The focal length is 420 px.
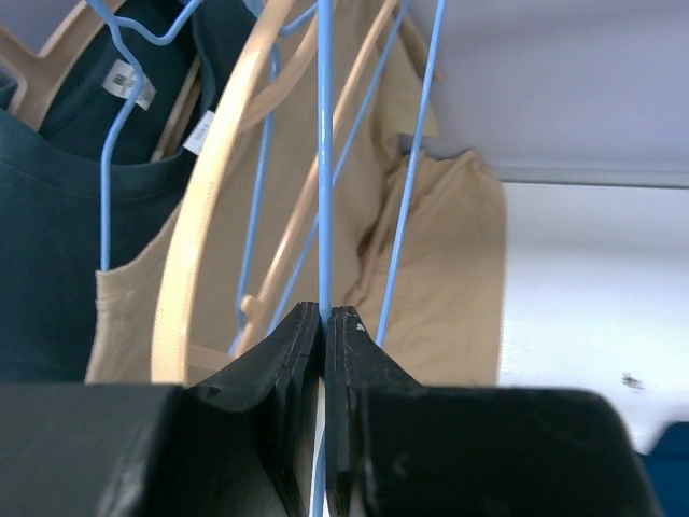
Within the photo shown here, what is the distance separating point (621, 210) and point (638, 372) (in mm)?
212

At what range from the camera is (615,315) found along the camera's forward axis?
1.656ft

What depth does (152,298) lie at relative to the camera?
248mm

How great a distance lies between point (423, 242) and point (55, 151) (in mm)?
453

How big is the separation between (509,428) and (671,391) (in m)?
0.570

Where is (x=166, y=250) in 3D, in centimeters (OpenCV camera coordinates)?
(-10.3, -0.9, 24.8)

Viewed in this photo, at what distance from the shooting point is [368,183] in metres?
0.542

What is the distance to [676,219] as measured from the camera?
53.0cm

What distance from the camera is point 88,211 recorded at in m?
0.271

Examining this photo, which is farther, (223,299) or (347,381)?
(223,299)

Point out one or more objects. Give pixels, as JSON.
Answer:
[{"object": "light-blue hanger", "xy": [324, 162]}]

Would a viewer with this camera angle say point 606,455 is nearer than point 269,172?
Yes

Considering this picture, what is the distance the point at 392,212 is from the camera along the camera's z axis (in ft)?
1.976

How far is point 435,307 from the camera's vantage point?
55.9 cm

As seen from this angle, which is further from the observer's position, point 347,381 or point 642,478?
point 347,381

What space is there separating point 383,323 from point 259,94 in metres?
0.417

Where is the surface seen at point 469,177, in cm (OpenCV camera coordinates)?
(19.0, -12.9, 61.5)

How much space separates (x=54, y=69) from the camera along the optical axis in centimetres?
24.2
